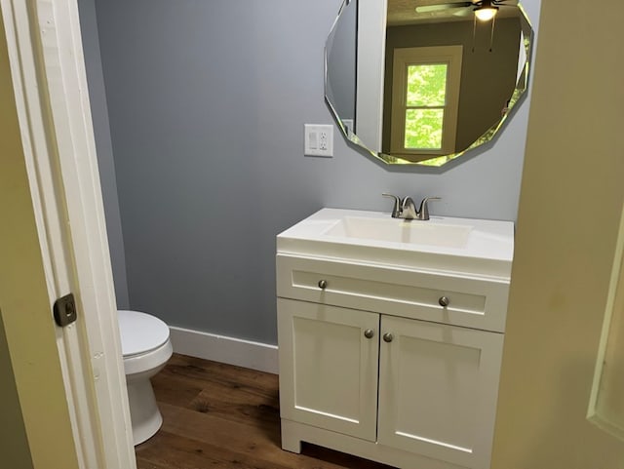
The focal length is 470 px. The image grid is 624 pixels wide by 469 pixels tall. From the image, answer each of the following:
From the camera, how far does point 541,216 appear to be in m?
0.47

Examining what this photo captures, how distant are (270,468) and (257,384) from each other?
21.7 inches

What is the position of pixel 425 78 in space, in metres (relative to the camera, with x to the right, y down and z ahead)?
(0.43, -0.60, 1.78)

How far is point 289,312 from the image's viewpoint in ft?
5.41

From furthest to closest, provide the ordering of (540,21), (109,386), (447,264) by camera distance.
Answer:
(447,264) → (109,386) → (540,21)

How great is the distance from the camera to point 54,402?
85 cm

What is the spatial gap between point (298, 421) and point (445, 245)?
866mm

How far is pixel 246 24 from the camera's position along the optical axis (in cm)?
196

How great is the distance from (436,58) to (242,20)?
83cm

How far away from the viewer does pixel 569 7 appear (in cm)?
42

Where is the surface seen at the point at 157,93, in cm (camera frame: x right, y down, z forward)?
(-73, -67, 221)

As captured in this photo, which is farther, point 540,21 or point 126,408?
point 126,408

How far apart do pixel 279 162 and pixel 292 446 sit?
3.85 ft

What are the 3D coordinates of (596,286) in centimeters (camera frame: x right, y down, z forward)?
(27, 5, 44)

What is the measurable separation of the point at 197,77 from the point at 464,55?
115 centimetres

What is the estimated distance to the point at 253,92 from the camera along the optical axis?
2033 millimetres

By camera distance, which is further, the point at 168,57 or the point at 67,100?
the point at 168,57

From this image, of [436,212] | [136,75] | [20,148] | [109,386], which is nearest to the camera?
[20,148]

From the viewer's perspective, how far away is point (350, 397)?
164 centimetres

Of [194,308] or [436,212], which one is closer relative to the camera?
[436,212]

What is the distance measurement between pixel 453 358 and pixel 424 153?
802 mm

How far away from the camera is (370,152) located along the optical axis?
191 centimetres

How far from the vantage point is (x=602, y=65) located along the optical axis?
40cm
